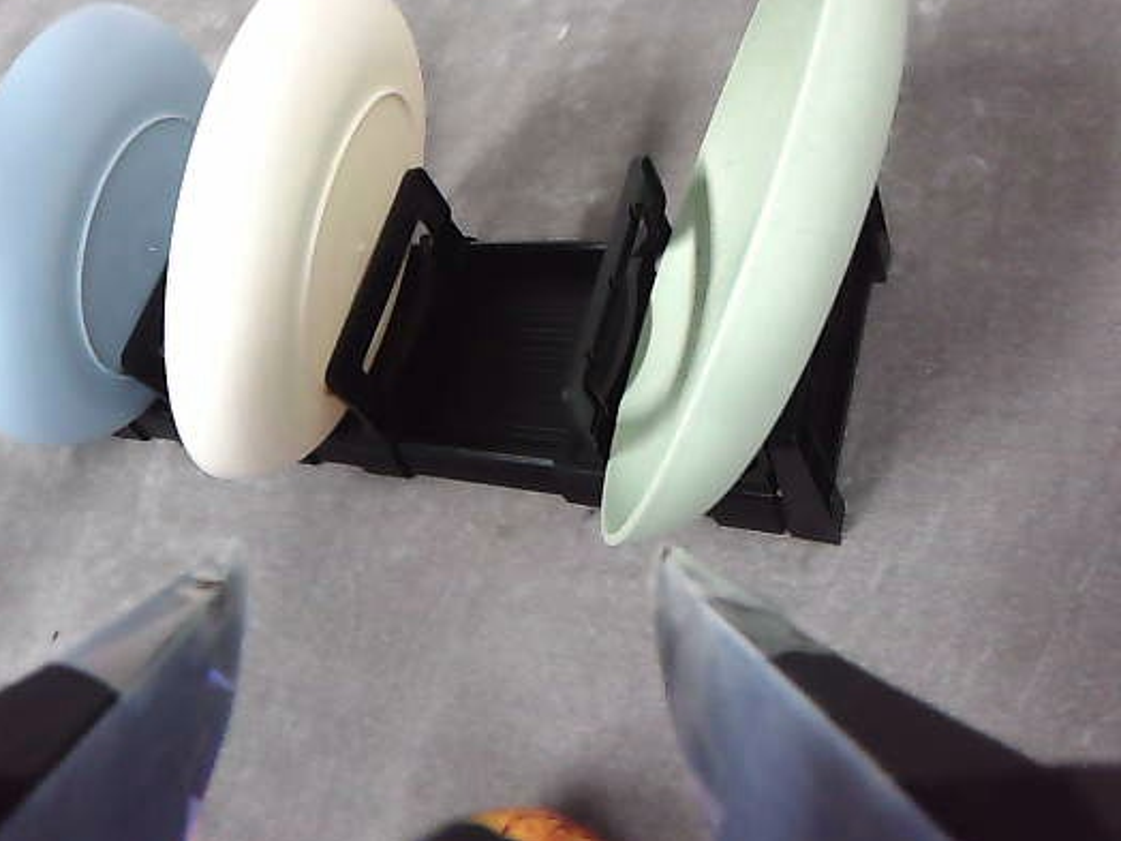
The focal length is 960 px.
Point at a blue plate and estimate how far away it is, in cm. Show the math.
Position in the image: (58, 232)
Opposite edges: (28, 441), (105, 5)
Apparent span = √((105 - 28)² + (441 - 5)²) = 443 px
Actual span ≈ 18.3 cm
Distance from the camera = focal length × actual span / apparent span = 960 × 18.3 / 443 = 39.7 cm
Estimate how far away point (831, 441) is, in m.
0.320
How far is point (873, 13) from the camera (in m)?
0.206
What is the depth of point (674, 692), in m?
0.123
